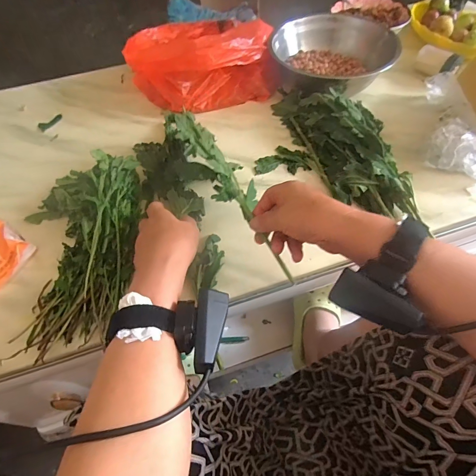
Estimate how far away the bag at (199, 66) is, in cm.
65.4
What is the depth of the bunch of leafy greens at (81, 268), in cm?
43.7
